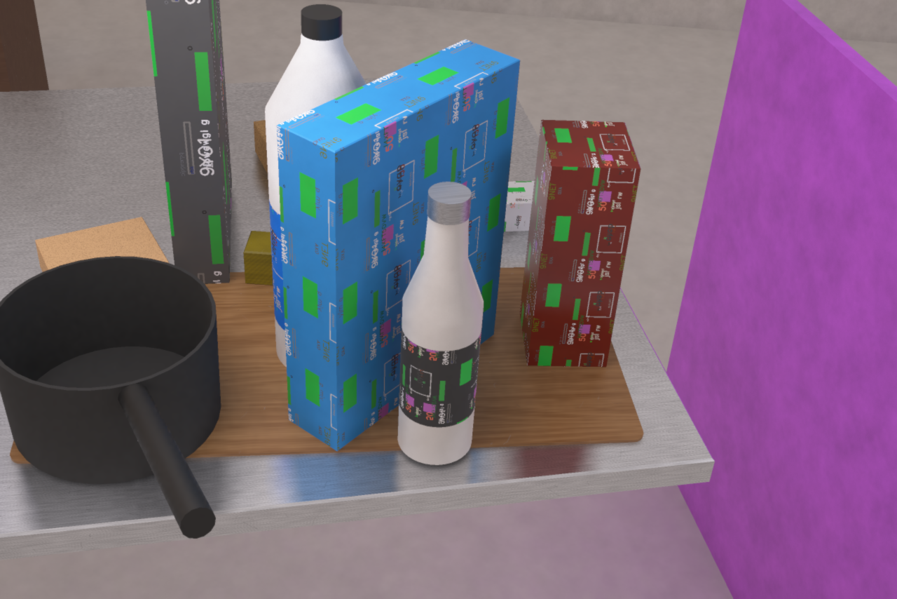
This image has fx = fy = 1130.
- the bottle at pixel (441, 336) depth from viewpoint: 81.9 cm
- the box at pixel (379, 220) depth from viewpoint: 81.4 cm
- the pot at pixel (108, 346) depth from viewpoint: 98.2 cm
- the spot at (408, 522) depth from viewpoint: 178.4 cm
